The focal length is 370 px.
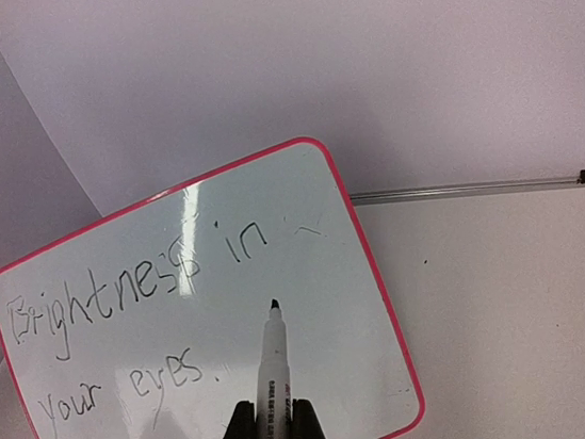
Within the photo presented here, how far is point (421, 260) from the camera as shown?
48.6 centimetres

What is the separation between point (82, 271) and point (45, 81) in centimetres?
62.4

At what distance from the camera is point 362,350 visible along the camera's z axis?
0.315 m

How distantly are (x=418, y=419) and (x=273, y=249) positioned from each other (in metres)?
0.215

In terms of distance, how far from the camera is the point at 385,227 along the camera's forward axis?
1.835 feet

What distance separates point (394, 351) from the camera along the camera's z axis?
0.314 m

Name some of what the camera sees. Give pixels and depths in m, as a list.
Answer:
- whiteboard (358, 335): 0.318 m
- white marker (273, 367): 0.109 m

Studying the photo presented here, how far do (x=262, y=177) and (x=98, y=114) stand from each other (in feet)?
1.879

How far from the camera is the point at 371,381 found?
0.309m

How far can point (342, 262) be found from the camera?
1.083ft

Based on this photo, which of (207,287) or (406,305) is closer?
(207,287)

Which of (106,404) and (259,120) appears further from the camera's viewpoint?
(259,120)

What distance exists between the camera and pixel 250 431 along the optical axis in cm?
7.6

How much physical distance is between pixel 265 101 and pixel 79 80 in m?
0.424

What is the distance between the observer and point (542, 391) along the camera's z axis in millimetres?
293

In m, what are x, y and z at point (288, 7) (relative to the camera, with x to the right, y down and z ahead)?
(-0.003, -0.314, 0.484)

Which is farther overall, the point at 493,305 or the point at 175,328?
the point at 493,305

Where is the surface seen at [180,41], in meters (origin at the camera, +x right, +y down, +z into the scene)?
(-0.188, -0.307, 0.558)
